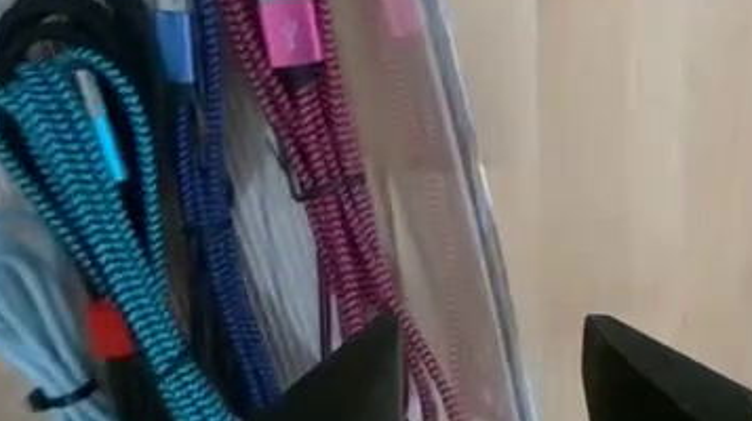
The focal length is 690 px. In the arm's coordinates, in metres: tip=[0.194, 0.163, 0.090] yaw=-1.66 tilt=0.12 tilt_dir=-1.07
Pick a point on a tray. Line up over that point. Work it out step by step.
Tray: at (447, 219)
Spot straight below the gripper: (436, 186)
Gap right in the picture ≈ 0.003 m
Gap up in the picture ≈ -0.011 m
Picture right, in the arm's axes = (cos(yaw), sin(yaw)) = (cos(-1.66), sin(-1.66)) = (-0.089, -0.996)
Picture up, in the arm's axes = (-sin(yaw), cos(yaw)) = (0.996, -0.089)
Move = gap right × picture right + gap up × picture up = 0.003 × (-0.089, -0.996) + (-0.011) × (0.996, -0.089) = (-0.011, -0.002) m
New position = tip + move = (0.194, 0.163) + (-0.011, -0.002) = (0.183, 0.161) m
Distance to move = √((-0.011)² + (-0.002)²) = 0.011 m
Lined up already (within 0.02 m)? 0.011 < 0.02, so yes
